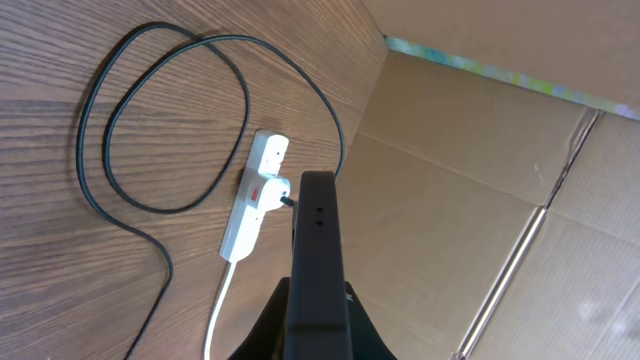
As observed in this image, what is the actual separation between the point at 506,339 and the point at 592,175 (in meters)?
0.384

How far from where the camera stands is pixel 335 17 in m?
0.508

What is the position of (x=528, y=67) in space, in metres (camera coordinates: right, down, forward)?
(0.366, -0.199, 0.567)

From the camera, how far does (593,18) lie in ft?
1.192

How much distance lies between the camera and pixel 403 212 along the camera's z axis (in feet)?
2.520

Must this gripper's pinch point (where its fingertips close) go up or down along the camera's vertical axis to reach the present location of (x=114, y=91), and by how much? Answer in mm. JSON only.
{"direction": "up", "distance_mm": 106}

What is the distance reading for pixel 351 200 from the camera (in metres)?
0.817

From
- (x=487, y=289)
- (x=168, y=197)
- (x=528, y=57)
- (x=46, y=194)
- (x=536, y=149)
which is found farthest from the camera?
(x=487, y=289)

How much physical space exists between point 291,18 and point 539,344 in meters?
0.787

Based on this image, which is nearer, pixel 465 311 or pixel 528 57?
pixel 528 57

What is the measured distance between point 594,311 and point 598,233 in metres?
0.156

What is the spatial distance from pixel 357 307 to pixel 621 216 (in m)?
0.776

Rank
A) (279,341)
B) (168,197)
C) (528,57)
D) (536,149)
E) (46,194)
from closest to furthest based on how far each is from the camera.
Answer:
(279,341)
(46,194)
(168,197)
(528,57)
(536,149)

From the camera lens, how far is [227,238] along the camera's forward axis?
48.6 cm

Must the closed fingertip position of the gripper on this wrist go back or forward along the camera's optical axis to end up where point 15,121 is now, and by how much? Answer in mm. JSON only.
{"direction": "forward", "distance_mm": 119}

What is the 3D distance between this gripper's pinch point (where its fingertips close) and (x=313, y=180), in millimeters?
41

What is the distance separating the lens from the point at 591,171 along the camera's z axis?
623 mm

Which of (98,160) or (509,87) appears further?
(509,87)

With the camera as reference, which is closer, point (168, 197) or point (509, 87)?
point (168, 197)

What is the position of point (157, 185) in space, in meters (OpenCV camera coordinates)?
(-0.171, 0.005, 0.339)

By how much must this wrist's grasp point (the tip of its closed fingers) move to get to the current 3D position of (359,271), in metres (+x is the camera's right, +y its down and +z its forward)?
(0.098, 0.195, 0.723)

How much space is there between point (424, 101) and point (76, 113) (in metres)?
0.661

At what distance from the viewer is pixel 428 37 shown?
0.614 metres

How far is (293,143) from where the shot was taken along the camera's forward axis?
0.557 m

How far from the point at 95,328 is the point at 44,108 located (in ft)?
0.813

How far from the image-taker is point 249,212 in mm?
477

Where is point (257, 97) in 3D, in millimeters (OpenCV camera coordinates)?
(-83, -108, 424)
